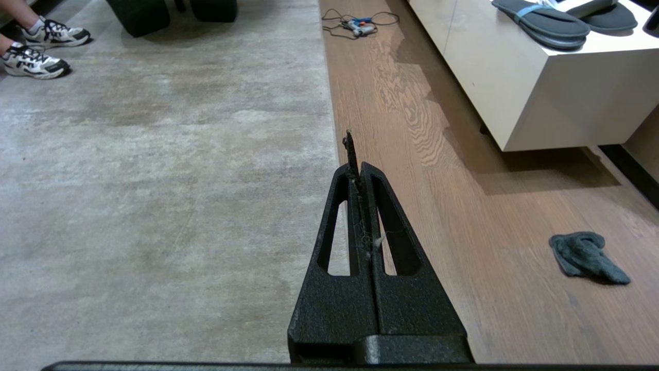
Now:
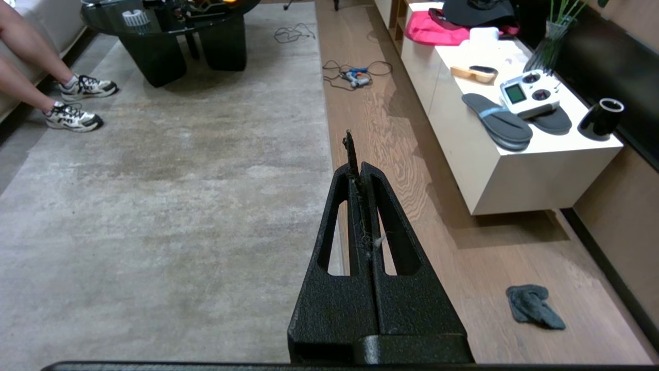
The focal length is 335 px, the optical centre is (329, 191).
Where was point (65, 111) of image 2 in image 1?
[24, 54]
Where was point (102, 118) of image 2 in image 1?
[70, 65]
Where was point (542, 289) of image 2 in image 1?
[597, 236]
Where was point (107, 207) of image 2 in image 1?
[66, 153]
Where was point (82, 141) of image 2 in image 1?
[45, 88]
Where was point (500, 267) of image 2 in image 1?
[538, 214]
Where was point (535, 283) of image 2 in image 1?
[587, 230]
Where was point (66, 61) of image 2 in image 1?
[35, 9]
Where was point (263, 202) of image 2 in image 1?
[250, 146]
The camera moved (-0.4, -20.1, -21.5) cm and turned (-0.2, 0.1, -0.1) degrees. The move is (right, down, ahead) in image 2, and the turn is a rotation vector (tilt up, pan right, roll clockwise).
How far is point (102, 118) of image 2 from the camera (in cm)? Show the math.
In image 1: (70, 65)
Lens distortion: small
With the camera's turn undone = (70, 65) rotated by (0.2, -0.1, 0.1) degrees = (69, 63)
Parallax in y = 63 - 118 = -55 px
Pixels from centre = 63 - 191 = -128 px
Depth = (focal length × move down - pixels from centre × move ahead) / parallax = (335 × (-20.1) - (-128) × (-21.5)) / (-55) = (-6733.5 - 2752) / (-55) = -9485.5 / (-55) = 172.5 cm
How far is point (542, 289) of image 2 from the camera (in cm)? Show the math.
In image 1: (597, 236)
Lens distortion: small
With the camera's turn undone = (597, 236) rotated by (0.2, -0.1, 0.1) degrees = (596, 235)
Parallax in x = 596 - 542 = 54 px
Pixels from centre = 596 - 329 = 267 px
Depth = (focal length × move right - pixels from centre × move ahead) / parallax = (335 × (-0.4) - 267 × (-21.5)) / 54 = (-134 - (-5740.5)) / 54 = 5606.5 / 54 = 103.8 cm
